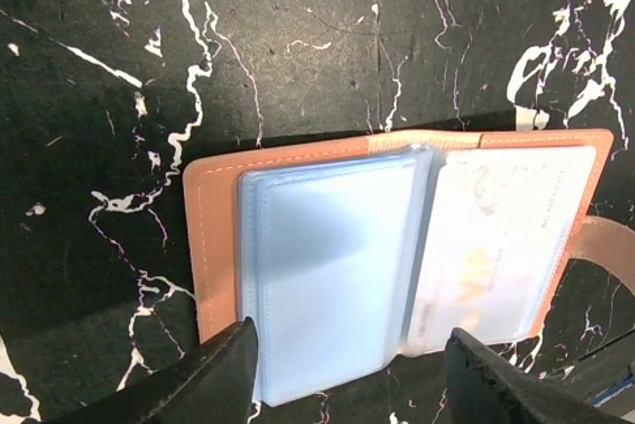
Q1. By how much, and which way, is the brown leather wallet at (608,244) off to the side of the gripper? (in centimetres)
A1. Right 10.9 centimetres.

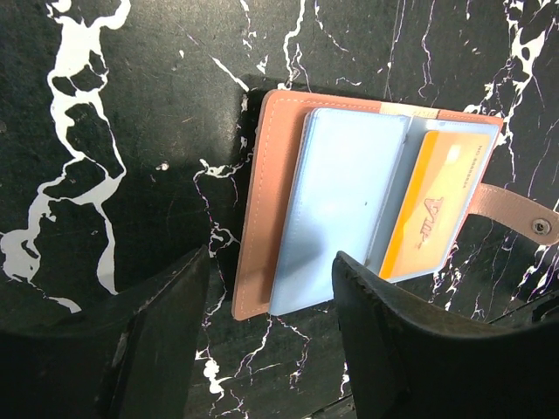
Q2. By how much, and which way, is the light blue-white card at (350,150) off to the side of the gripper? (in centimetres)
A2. Right 3.3 centimetres.

